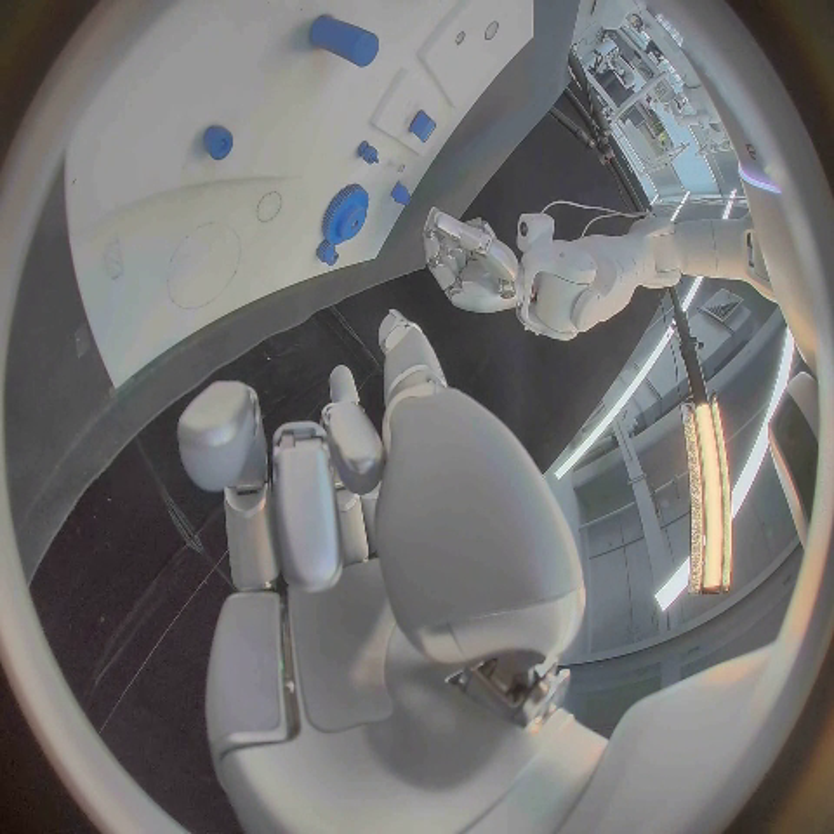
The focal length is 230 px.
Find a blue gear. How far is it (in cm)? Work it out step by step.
Pixel: (346, 216)
Edge pixels: (332, 243), (360, 186)
Apparent size = sqrt((360 - 332)**2 + (243 - 186)**2) = 64 px
True size ~ 6.0 cm
Depth = focal length * true size / apparent size = 230 * 6.0 / 64 = 21.6 cm
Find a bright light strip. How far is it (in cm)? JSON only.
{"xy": [598, 430], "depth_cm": 183.2}
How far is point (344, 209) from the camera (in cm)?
20.1
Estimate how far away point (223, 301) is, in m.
0.16
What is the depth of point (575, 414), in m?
1.07
